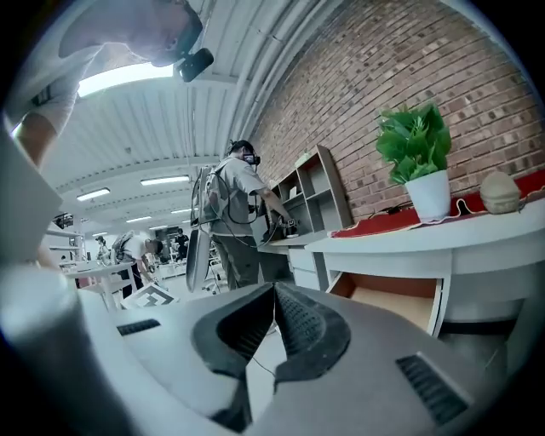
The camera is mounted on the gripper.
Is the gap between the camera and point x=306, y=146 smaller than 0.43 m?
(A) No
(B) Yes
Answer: A
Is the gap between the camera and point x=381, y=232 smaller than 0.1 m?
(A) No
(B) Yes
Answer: A
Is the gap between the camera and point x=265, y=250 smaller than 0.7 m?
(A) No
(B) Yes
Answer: A
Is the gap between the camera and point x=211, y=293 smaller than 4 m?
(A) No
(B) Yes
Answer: B
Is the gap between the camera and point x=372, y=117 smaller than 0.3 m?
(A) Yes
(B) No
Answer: B
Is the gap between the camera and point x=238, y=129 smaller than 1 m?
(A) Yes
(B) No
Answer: B
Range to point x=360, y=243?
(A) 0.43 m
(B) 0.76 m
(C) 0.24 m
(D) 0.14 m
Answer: C
